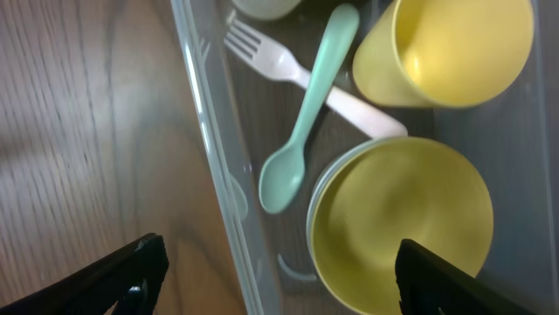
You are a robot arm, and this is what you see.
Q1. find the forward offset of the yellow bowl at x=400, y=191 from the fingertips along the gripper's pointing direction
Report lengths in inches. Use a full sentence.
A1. To be level with the yellow bowl at x=400, y=191, the gripper must still advance 4.6 in.

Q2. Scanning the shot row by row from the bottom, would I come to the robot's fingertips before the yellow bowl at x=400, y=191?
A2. Yes.

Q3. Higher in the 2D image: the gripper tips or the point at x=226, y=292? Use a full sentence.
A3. The gripper tips are higher in the 2D image.

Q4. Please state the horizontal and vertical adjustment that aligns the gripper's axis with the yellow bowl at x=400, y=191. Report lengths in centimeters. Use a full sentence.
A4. The alignment correction needed for the yellow bowl at x=400, y=191 in the gripper frame is 9.5 cm right and 4.5 cm down.

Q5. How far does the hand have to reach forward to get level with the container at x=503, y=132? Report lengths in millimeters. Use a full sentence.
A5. Counting only the direction the gripper points, the container at x=503, y=132 is ahead of the jaw tips by 163 mm.

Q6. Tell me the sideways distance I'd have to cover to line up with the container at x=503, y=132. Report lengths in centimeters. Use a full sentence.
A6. Measured sideways from the fingers, the position of the container at x=503, y=132 is 19.9 cm right.

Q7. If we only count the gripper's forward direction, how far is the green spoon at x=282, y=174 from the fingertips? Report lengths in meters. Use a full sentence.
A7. The along-axis distance from the fingertips to the green spoon at x=282, y=174 works out to 0.133 m.

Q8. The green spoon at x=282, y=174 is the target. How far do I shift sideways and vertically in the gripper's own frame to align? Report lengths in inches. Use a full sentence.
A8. Aligning the claw with the green spoon at x=282, y=174 in the gripper's own frame takes 0.1 in right and 1.5 in down.

